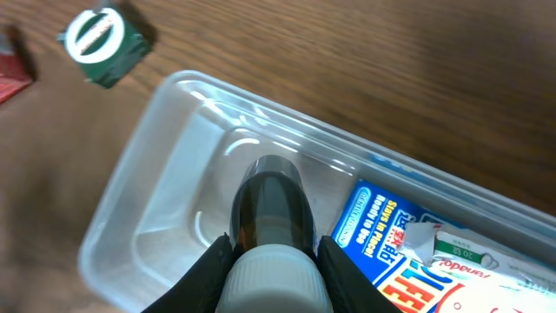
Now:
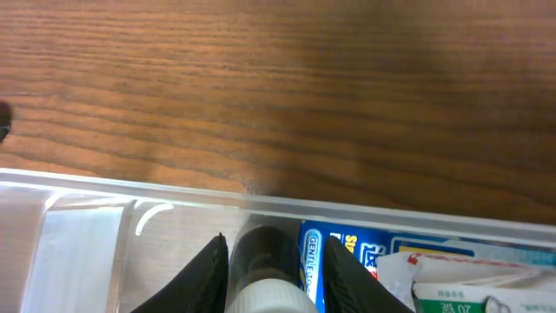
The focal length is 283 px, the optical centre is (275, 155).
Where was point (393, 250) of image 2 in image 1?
[421, 221]
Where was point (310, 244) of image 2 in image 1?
[360, 198]
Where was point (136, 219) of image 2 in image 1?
[229, 142]
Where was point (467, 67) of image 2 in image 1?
[531, 108]
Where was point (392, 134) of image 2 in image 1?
[447, 142]
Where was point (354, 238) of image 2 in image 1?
[394, 204]
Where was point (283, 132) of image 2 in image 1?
[360, 114]
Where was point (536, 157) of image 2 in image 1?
out of view
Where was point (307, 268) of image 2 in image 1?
[354, 213]
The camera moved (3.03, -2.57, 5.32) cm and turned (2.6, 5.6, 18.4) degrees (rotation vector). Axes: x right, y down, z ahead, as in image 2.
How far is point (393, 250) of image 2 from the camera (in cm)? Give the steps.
In image 1: (421, 221)
Lens distortion: small
With the camera's turn undone = (421, 221) rotated by (-2.6, -5.6, -18.4) degrees = (403, 188)
Disparity in y = 188 - 250 = -62 px
Pixels from centre = 188 - 155 = 33 px
Depth = (focal length × move down - pixels from centre × move ahead) / disparity = (283 × (-2.57) - 33 × 5.32) / (-62) = (-727.31 - 175.56) / (-62) = -902.87 / (-62) = 14.6 cm
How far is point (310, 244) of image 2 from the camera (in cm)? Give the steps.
In image 1: (360, 198)
Lens distortion: small
With the camera's turn undone = (360, 198) rotated by (-2.6, -5.6, -18.4) degrees = (342, 186)
Disparity in y = 186 - 244 = -58 px
Pixels from centre = 186 - 155 = 31 px
Depth = (focal length × move down - pixels from centre × move ahead) / disparity = (283 × (-2.57) - 31 × 5.32) / (-58) = (-727.31 - 164.92) / (-58) = -892.23 / (-58) = 15.4 cm
